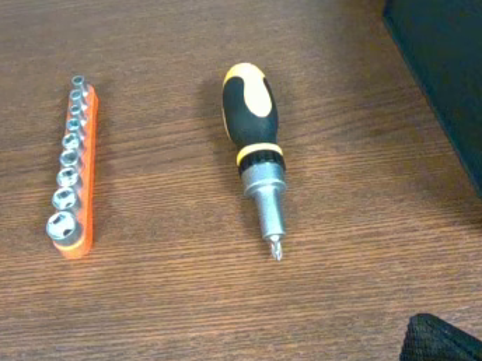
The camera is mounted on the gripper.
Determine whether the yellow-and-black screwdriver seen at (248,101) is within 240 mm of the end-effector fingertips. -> yes
